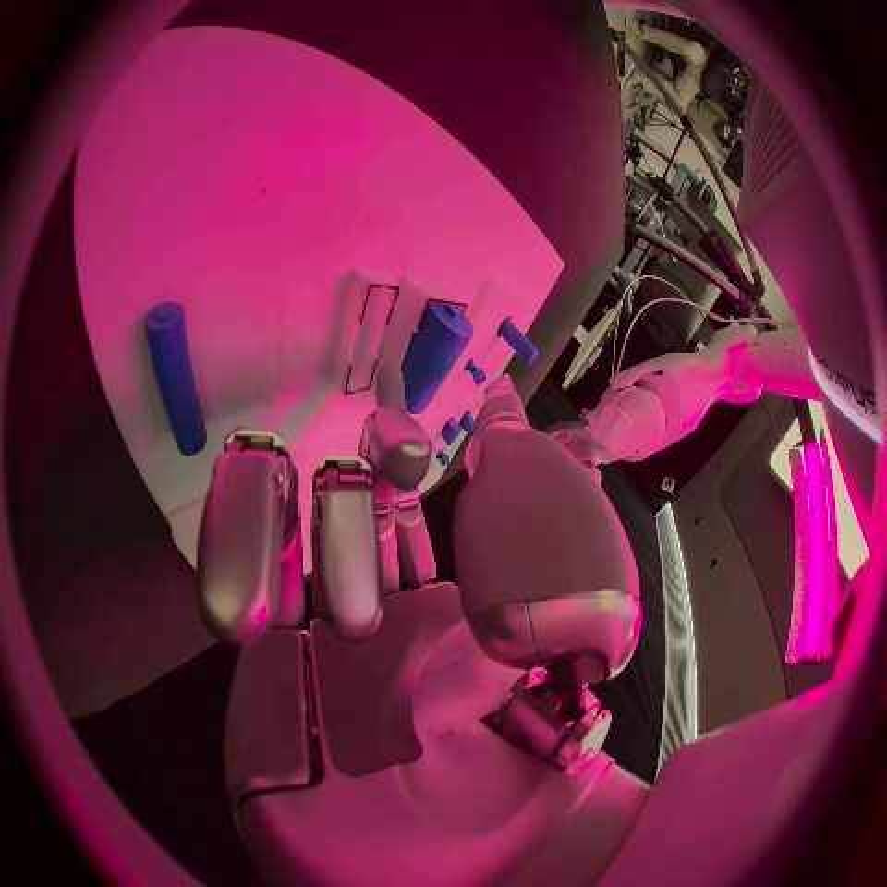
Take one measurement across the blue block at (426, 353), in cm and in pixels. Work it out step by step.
Actual size ≈ 2.7 cm
Edges: (409, 346), (451, 365)
Size in pixels = √((451 − 409)² + (365 − 346)²) = 46 px
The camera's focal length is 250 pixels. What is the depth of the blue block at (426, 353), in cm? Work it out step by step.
Distance from the camera = focal length × actual size / size in pixels = 250 × 2.7 / 46 = 14.7 cm
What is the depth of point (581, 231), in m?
0.240
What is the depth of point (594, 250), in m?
0.312
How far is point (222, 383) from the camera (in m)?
0.083
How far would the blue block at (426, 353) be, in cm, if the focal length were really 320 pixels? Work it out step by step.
Distance from the camera = focal length × actual size / size in pixels = 320 × 2.7 / 46 = 18.8 cm
